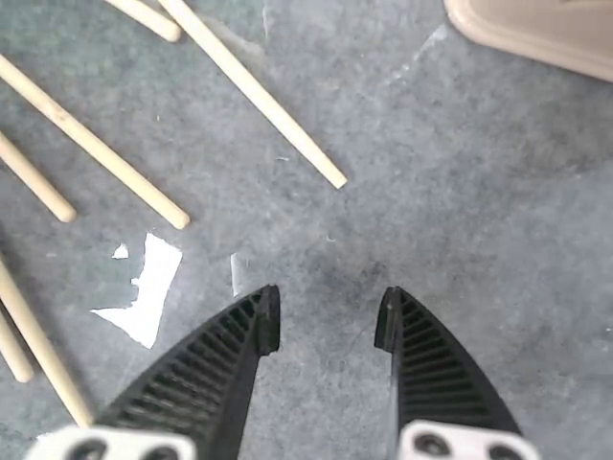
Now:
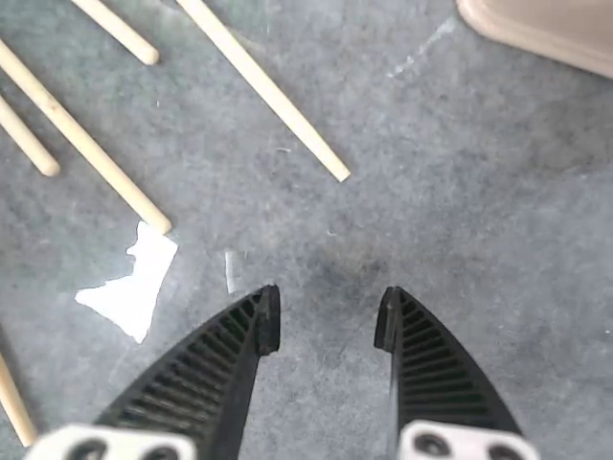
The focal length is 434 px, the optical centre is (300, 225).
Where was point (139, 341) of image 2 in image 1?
[146, 348]
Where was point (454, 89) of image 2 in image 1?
[447, 95]
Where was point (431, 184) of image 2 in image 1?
[428, 188]
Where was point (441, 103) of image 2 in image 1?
[435, 109]
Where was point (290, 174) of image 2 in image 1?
[289, 183]
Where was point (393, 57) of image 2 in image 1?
[386, 66]
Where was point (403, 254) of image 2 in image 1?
[402, 258]
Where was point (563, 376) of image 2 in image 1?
[566, 374]
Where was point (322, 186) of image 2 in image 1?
[320, 193]
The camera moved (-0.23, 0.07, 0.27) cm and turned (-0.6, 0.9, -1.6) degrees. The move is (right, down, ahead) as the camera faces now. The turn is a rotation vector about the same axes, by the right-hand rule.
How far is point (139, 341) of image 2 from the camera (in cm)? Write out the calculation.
Match in image 1: (146, 348)
Lens distortion: small
With the camera's turn undone = (146, 348) rotated by (0.6, -0.9, 1.6) degrees = (135, 339)
Parallax in x = 135 - 139 = -4 px, too small to triangulate
Depth by eye ≈ 15.6 cm
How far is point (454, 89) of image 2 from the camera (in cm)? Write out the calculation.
Match in image 1: (447, 95)
Lens distortion: small
With the camera's turn undone = (447, 95) rotated by (0.6, -0.9, 1.6) degrees = (444, 95)
Parallax in x = 444 - 454 = -10 px
Pixels from centre = 444 - 300 = 144 px
Depth = (focal length * move right - pixels from centre * move ahead) / parallax = (434 * (-0.23) - 144 * 0.27) / (-10) = (-99.82 - 38.88) / (-10) = -138.7 / (-10) = 13.9 cm
